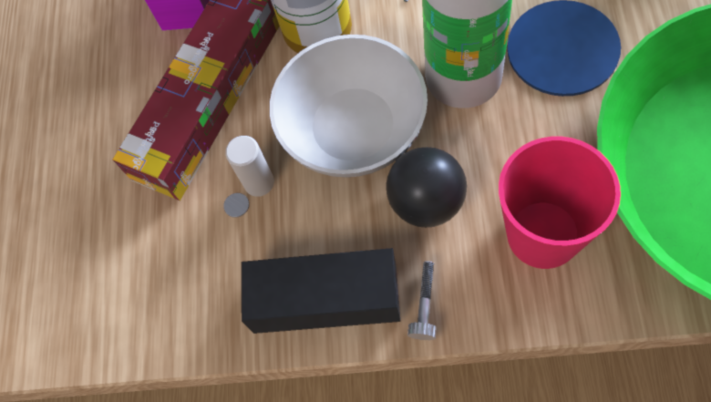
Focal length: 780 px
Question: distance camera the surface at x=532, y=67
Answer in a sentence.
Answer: The range from the camera to the surface at x=532, y=67 is 23.8 in.

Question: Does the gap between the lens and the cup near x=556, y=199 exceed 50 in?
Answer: no

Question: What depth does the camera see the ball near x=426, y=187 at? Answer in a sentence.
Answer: The ball near x=426, y=187 sits 20.5 in from the camera.

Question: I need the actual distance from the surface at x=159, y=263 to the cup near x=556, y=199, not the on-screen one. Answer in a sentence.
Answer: The vector from the surface at x=159, y=263 to the cup near x=556, y=199 has a length of 11.6 in.

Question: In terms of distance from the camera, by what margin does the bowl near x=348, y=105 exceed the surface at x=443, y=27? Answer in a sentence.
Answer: Depth-wise, the bowl near x=348, y=105 exceeds the surface at x=443, y=27 by 3.8 in.

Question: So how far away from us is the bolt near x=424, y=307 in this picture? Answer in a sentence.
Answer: The bolt near x=424, y=307 appears at a camera distance of 20.9 in.

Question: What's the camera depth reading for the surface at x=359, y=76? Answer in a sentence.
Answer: Measured from the camera, the surface at x=359, y=76 is 24.0 in away.

